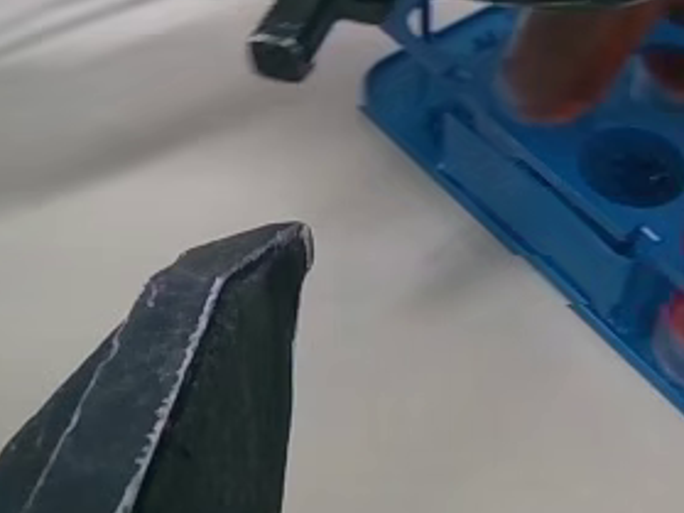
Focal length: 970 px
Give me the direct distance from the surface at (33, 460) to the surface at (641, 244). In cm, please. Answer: Straight line: 17.6 cm.
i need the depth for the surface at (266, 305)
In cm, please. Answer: Estimated at 8.9 cm.
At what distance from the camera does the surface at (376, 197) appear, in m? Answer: Close to 0.285 m.
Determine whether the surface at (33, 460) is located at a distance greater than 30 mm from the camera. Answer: yes
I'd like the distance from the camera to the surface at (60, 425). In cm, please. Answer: Depth: 7.0 cm.
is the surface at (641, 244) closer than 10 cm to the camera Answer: no
